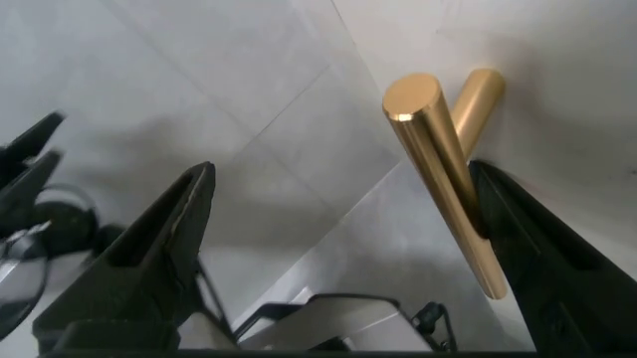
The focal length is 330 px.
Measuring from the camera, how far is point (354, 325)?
54.4cm

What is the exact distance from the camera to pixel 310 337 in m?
0.564

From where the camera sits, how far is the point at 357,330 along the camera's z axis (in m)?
0.538

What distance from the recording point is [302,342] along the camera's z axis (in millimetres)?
567

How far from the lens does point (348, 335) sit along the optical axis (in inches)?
21.18

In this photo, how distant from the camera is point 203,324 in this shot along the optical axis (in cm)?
38.3

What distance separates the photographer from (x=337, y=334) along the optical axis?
0.547 metres
